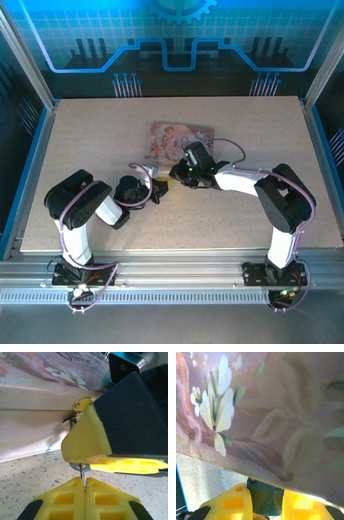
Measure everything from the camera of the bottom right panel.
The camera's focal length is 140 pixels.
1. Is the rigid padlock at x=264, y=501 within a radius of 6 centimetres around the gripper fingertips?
Yes.
